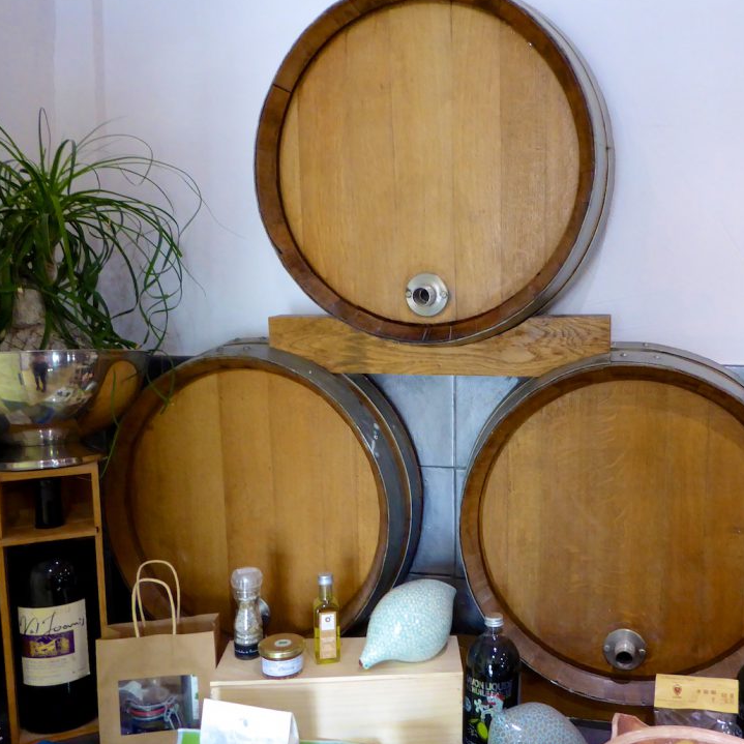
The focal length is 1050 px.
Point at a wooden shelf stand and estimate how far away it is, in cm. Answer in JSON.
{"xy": [26, 532], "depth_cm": 152.2}
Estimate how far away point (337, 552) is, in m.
1.65
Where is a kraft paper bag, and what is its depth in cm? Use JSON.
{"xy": [153, 673], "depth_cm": 151.0}
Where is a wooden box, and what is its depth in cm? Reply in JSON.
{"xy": [358, 697], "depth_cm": 148.0}
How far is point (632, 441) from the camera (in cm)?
152.0
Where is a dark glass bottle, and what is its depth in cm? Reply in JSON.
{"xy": [54, 641], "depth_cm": 151.6}
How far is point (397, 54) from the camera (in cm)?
147.8
